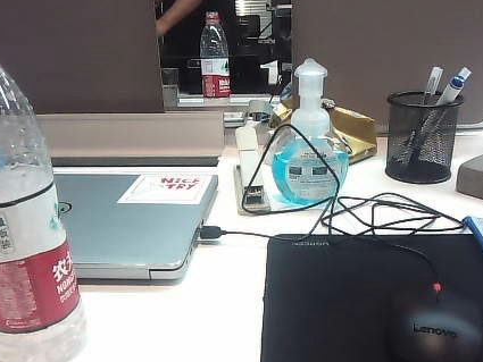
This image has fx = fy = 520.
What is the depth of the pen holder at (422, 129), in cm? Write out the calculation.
True size ~ 9.7 cm
Edge pixels: (416, 183), (424, 105)
Size in pixels = sqrt((424 - 416)**2 + (183 - 105)**2) = 78 px
Depth = focal length * true size / size in pixels = 520 * 9.7 / 78 = 64.7 cm
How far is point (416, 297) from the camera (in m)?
0.371
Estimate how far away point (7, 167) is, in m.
0.299
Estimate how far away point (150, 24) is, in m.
0.765
